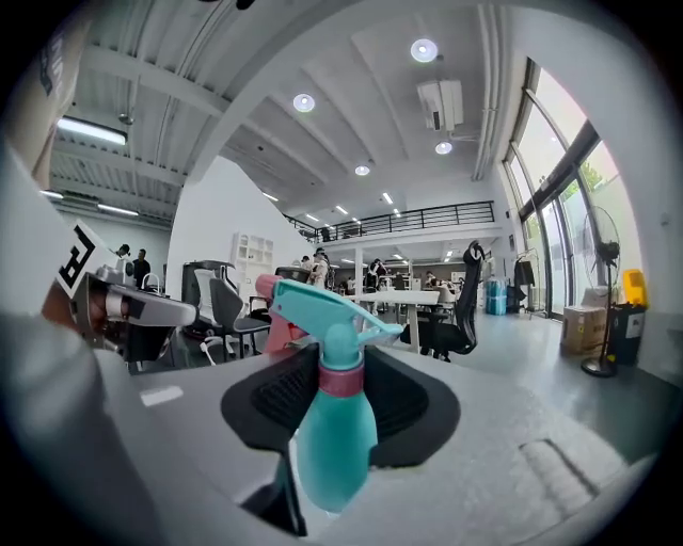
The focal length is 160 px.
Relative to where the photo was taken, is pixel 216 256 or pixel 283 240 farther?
pixel 283 240

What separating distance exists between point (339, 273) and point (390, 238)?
3.348 metres

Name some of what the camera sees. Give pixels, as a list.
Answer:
- teal spray bottle (333, 427)

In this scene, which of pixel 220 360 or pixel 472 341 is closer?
pixel 472 341

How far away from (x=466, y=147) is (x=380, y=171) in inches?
134.04

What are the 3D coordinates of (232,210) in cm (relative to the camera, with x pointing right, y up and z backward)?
(-244.2, 134.2, -307.9)

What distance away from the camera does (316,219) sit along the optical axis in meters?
8.269

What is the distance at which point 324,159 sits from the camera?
5.621m

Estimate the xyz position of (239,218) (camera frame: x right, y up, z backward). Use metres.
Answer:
(-2.341, 1.209, -3.253)

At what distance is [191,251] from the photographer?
228.0cm

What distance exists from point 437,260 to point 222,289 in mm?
8085

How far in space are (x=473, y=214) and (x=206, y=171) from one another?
271.68 inches

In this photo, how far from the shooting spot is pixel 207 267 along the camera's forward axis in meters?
1.807

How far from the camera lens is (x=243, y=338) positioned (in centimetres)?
176.6

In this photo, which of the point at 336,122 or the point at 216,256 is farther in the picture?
the point at 336,122

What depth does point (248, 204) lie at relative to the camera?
3434mm

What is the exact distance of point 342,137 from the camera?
4.602 metres

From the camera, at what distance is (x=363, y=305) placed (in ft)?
3.405
